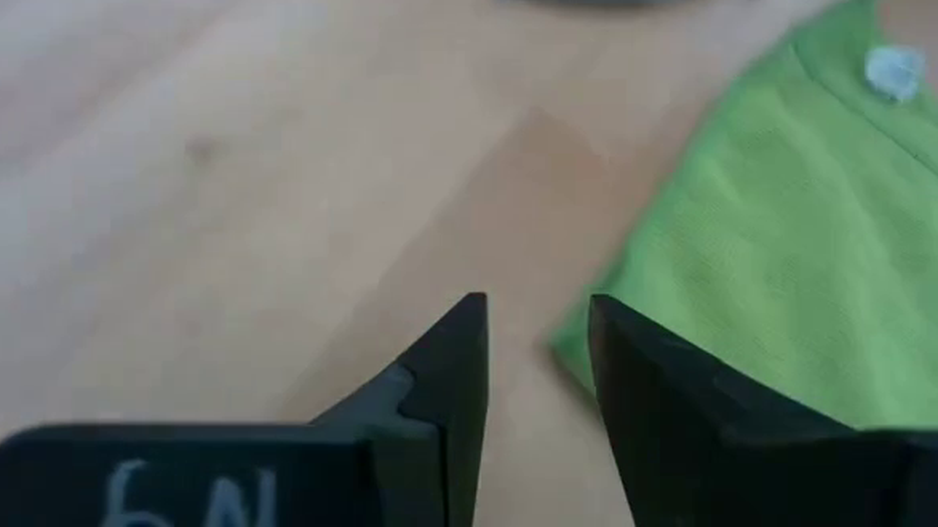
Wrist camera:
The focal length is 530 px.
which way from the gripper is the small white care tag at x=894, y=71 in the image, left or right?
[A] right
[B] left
A
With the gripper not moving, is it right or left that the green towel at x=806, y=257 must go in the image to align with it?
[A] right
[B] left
B
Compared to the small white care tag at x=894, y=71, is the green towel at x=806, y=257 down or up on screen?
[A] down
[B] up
A
